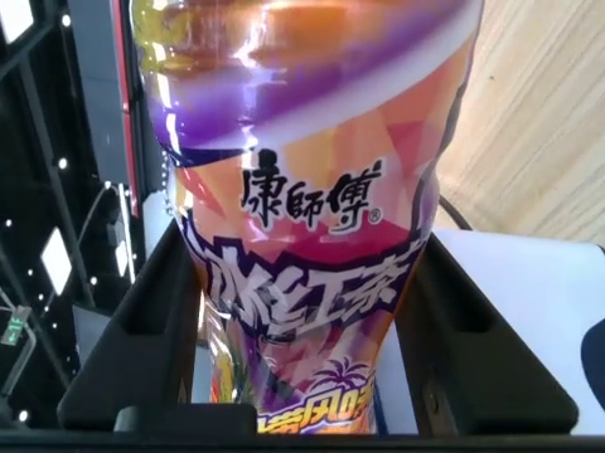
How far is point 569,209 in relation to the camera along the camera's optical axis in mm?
190

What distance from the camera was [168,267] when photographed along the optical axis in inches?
3.65

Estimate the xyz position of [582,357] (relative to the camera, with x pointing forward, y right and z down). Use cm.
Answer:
(12.3, 7.7, 3.7)

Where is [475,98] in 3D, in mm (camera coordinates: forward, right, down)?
(279, 110, -82)

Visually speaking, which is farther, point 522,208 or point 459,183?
point 459,183

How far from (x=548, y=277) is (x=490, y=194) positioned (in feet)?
0.378

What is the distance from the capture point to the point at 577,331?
5.05 inches

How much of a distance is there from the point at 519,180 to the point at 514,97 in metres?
0.049

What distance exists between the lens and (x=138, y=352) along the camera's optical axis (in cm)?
7.3

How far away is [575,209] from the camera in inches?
7.36

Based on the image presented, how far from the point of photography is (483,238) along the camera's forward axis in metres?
0.146

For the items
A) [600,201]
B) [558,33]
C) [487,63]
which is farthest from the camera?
[487,63]

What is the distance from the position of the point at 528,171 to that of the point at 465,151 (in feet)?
0.214

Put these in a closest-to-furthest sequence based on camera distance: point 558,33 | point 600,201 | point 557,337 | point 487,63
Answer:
point 557,337, point 600,201, point 558,33, point 487,63

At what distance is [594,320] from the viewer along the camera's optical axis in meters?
0.133

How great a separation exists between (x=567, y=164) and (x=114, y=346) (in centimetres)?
19.9

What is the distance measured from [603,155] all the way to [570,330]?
0.285 ft

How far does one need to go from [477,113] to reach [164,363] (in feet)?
0.853

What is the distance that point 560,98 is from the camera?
0.205 meters

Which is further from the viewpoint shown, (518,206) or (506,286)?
(518,206)

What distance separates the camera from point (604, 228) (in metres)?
0.172

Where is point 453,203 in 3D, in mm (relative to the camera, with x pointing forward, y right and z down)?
(285, 98, -15)
